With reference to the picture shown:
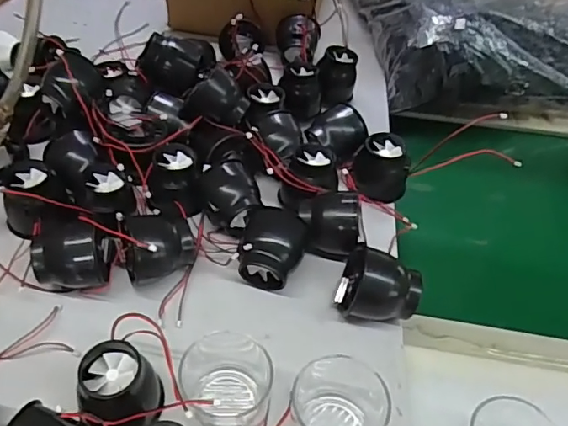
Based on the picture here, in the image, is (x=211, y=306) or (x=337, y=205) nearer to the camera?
(x=211, y=306)

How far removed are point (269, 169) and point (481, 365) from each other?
0.238m

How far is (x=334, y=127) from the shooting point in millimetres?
515

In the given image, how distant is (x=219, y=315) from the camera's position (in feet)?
1.334

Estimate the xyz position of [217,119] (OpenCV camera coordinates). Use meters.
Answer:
(-0.065, -0.091, 0.494)

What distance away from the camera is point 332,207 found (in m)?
0.454

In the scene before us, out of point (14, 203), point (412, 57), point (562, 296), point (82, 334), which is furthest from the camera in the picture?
point (562, 296)

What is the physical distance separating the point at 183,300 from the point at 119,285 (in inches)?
2.18

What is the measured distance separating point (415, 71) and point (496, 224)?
2.134ft

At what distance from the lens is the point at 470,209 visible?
118.0 cm

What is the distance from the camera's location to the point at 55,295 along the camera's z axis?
403mm

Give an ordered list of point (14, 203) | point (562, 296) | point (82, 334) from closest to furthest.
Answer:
point (82, 334)
point (14, 203)
point (562, 296)

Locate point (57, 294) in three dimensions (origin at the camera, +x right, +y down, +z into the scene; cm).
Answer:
(-18.3, 6.6, 40.4)

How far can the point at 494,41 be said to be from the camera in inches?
24.73

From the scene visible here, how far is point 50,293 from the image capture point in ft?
1.323

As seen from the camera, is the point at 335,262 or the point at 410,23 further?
the point at 410,23

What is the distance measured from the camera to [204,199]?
1.476 ft

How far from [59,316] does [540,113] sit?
0.615 metres

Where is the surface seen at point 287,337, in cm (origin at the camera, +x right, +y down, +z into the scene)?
(0.2, 9.7, 40.2)

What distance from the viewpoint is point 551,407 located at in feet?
1.306

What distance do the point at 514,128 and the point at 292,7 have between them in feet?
1.054

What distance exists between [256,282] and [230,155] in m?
0.129
